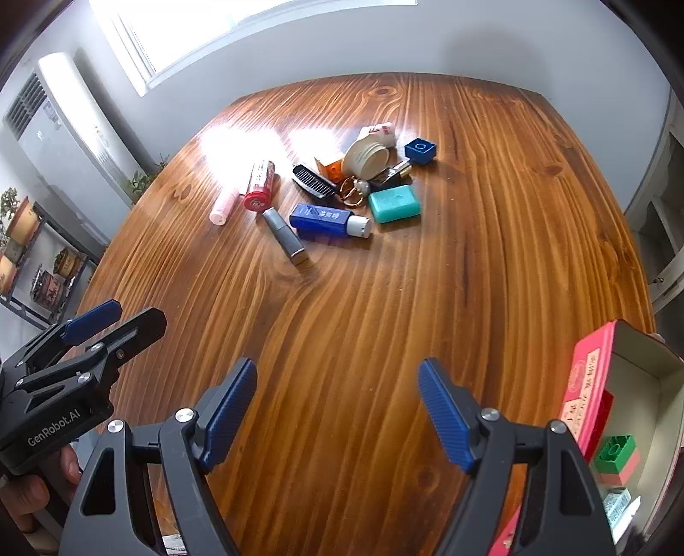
Compute the depth of pixel (x=352, y=215) in camera coordinates.
[A] 6.2cm
[B] 16.2cm
[C] 26.2cm
[D] 10.1cm
-> [C] 26.2cm
Find the depth of pixel (x=333, y=348).
[A] 22.1cm
[B] 13.1cm
-> [A] 22.1cm
Now find how far pixel (x=352, y=215) is from pixel (x=129, y=279).
[A] 69.1cm
[B] 38.8cm
[C] 123.2cm
[D] 219.5cm
-> [B] 38.8cm
Which sits closer to the camera, pixel (x=487, y=350) or pixel (x=129, y=279), in this frame?
[A] pixel (x=129, y=279)
[B] pixel (x=487, y=350)
-> [B] pixel (x=487, y=350)
